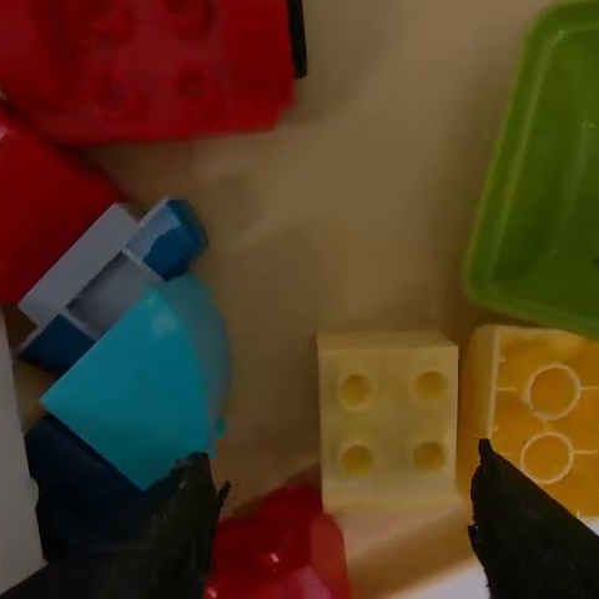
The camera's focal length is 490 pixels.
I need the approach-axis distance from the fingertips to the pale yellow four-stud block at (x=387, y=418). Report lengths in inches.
0.8 in.
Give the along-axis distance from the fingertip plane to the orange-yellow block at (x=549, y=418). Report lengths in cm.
2.1 cm.
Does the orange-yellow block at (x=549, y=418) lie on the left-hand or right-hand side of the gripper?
Right.
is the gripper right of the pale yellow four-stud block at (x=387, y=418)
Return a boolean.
False
